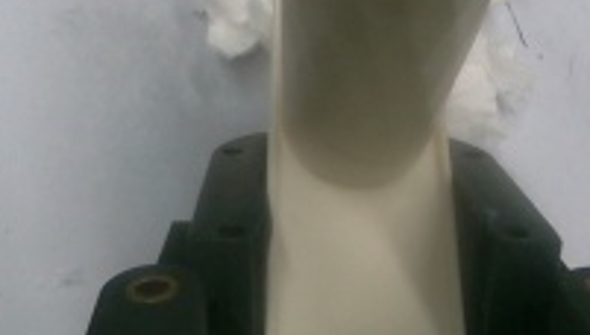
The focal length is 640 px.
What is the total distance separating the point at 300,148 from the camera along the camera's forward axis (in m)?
0.095

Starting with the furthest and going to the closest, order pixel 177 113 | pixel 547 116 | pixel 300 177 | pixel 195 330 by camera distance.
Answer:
pixel 547 116 → pixel 177 113 → pixel 300 177 → pixel 195 330

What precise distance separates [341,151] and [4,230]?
0.120 meters

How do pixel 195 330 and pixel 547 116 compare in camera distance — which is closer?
pixel 195 330

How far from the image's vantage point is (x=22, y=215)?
175 mm

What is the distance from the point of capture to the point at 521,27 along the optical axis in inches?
8.89

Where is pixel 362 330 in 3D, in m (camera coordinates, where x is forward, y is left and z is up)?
(0.083, -0.009, -0.021)

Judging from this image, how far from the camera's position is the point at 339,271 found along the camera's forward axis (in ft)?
0.285

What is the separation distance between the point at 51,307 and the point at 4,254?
0.064 ft

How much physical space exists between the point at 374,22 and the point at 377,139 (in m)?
0.022

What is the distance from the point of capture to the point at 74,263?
0.173m

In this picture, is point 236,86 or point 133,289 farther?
point 236,86

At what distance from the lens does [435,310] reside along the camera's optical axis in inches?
3.30

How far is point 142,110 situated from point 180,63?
20 millimetres

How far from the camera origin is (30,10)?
0.649 feet

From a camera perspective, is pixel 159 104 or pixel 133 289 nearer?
pixel 133 289

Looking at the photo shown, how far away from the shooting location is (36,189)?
0.179m

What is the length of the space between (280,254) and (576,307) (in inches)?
1.50

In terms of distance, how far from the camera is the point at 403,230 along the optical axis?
90mm

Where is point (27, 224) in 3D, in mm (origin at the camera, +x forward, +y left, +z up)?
(175, 73, -16)

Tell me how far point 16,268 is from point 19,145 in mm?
36

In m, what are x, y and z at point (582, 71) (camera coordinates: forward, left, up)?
(0.223, -0.101, 0.033)

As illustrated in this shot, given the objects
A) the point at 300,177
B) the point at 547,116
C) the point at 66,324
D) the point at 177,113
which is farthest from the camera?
the point at 547,116
